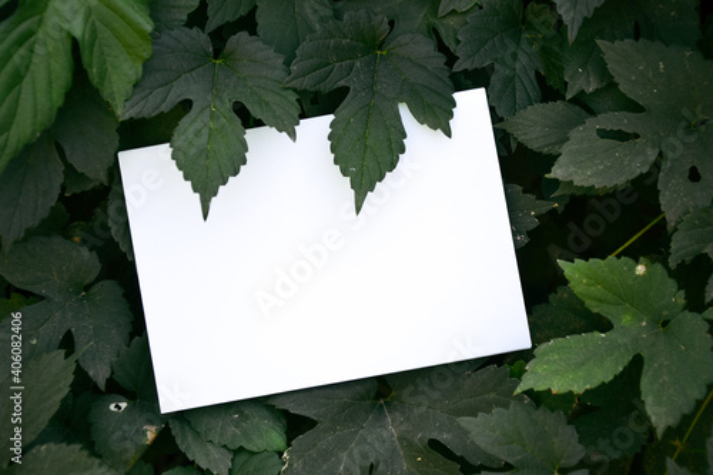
the hop leaf at (374, 92) real width (cm): 8.9
object length the green leaf at (392, 421) (cm): 13.0
the white paper card end-to-end length (cm): 20.9
